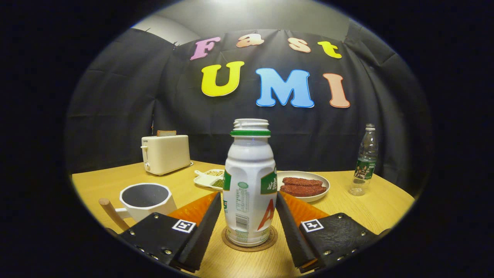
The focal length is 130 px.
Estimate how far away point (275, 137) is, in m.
0.657
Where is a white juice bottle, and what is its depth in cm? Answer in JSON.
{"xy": [249, 185], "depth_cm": 9.9}
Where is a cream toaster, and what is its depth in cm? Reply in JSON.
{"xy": [166, 153], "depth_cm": 37.8}
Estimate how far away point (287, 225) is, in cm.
8.4
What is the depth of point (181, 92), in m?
0.708
